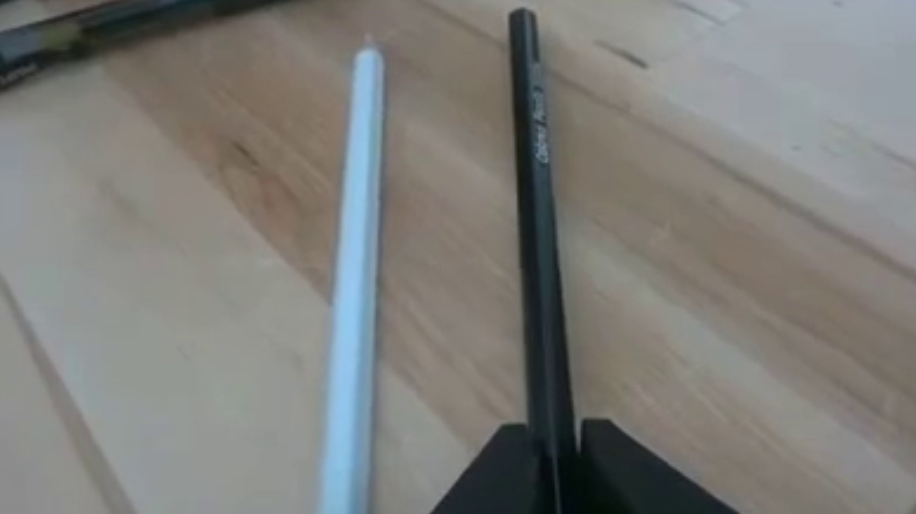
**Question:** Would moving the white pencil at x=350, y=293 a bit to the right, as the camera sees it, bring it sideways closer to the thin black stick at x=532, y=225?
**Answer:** yes

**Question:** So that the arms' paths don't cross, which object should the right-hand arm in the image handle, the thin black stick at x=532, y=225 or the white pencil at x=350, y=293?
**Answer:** the thin black stick

